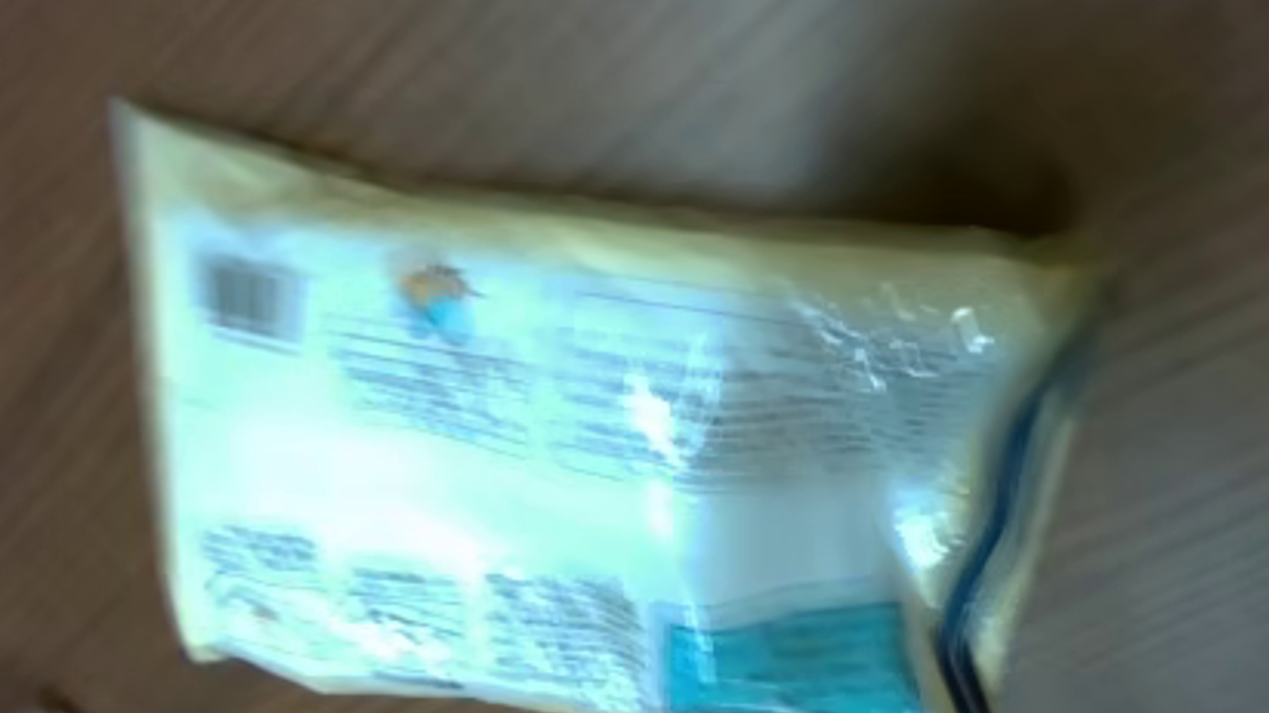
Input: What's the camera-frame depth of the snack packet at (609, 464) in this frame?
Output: Approximately 7.8 in
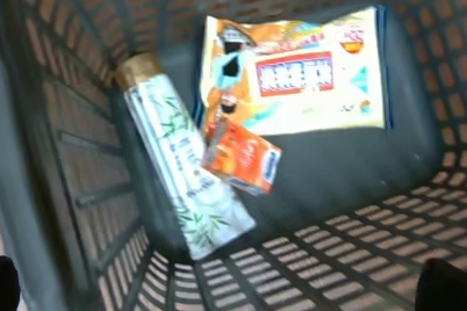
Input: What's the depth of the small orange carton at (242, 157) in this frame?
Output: Approximately 14.8 in
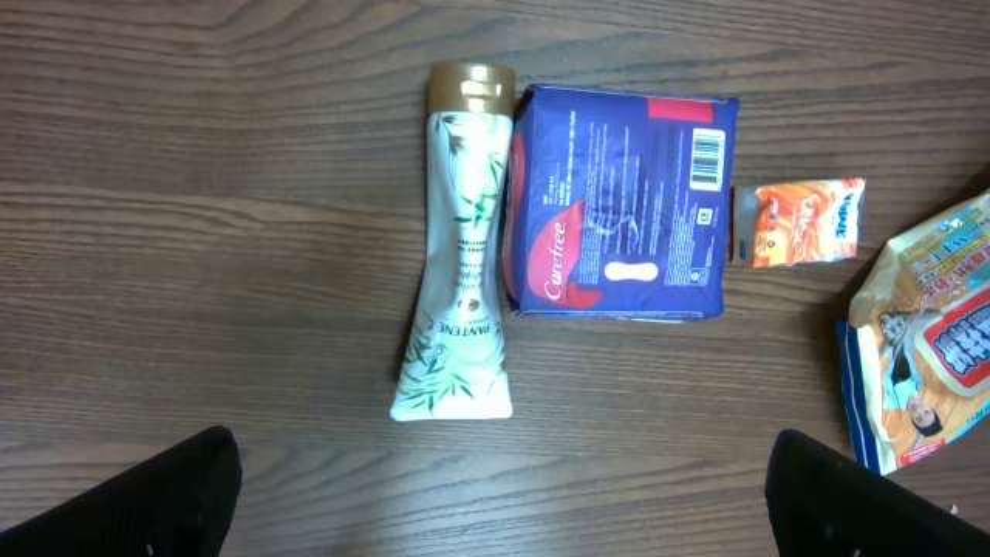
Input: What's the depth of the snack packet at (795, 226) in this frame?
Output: Approximately 12.1 in
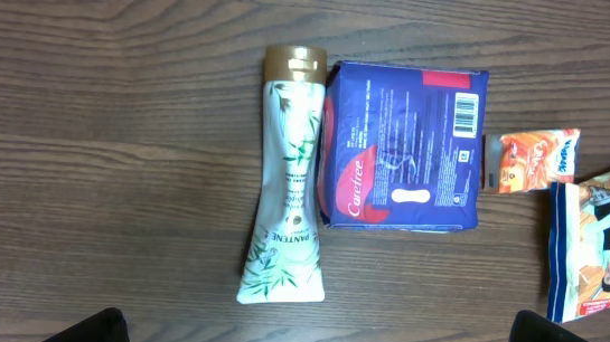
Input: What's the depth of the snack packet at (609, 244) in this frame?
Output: Approximately 12.9 in
